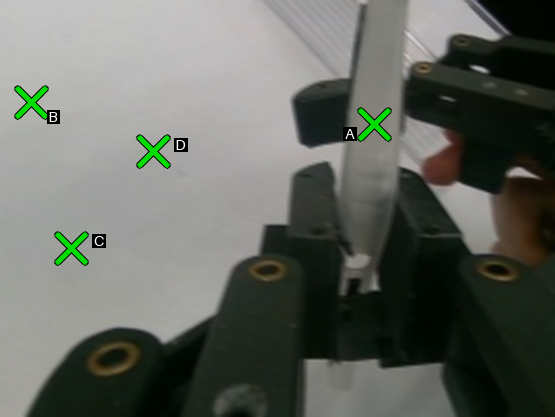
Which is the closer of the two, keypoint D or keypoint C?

Looks like keypoint C.

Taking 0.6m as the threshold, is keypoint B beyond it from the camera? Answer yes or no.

no

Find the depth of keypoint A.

Roughly 0.080m from the viewpoint.

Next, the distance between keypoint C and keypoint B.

Around 0.093m.

